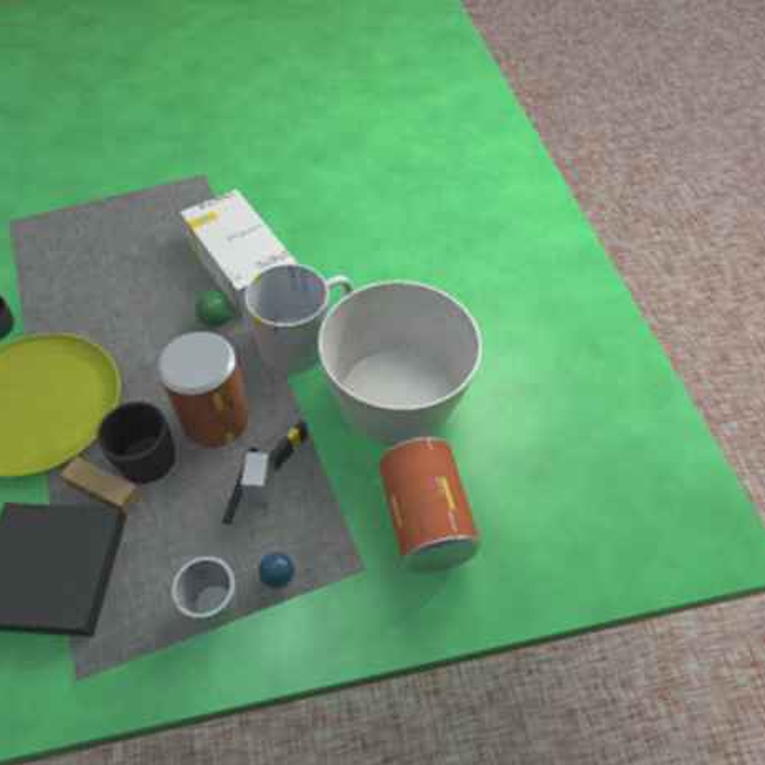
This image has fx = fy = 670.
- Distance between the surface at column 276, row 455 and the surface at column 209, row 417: 7.7 cm
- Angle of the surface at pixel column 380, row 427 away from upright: 11°
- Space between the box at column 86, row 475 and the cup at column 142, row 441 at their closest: 0.5 cm
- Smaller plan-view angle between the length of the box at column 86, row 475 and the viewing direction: 66°
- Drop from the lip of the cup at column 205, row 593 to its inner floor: 5.0 cm
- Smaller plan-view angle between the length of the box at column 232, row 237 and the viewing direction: 36°
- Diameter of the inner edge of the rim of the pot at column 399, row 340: 15.7 cm
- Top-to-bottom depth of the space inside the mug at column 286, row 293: 8.7 cm
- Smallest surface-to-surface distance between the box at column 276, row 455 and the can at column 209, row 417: 5.0 cm
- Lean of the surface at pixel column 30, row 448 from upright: 90°
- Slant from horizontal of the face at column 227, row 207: 0°
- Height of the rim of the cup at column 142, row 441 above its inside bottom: 5.8 cm
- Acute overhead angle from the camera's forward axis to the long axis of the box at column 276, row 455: 33°
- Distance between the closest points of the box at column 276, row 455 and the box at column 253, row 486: 0.6 cm
